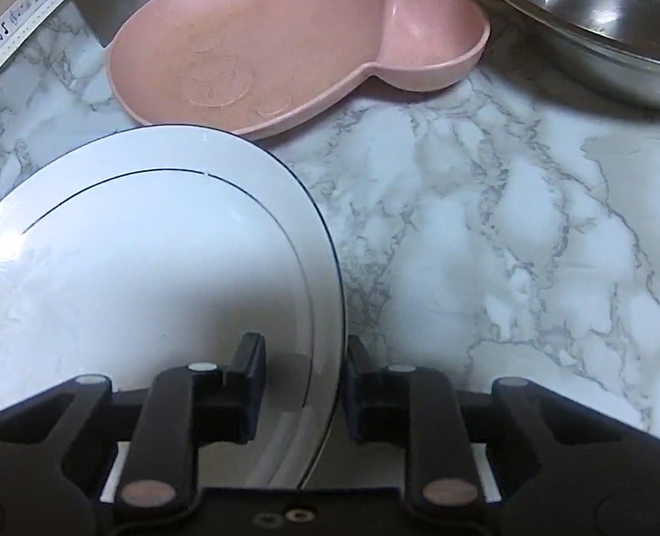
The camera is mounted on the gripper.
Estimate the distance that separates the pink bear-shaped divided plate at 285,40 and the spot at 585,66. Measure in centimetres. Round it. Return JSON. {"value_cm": 17}
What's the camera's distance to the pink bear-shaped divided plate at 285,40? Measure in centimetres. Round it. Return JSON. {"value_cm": 28}
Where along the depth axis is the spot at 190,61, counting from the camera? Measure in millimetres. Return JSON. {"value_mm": 291}
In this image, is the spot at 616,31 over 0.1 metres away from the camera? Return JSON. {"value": true}
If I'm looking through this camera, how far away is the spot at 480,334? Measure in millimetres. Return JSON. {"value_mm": 170}
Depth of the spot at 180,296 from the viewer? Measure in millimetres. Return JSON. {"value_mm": 190}
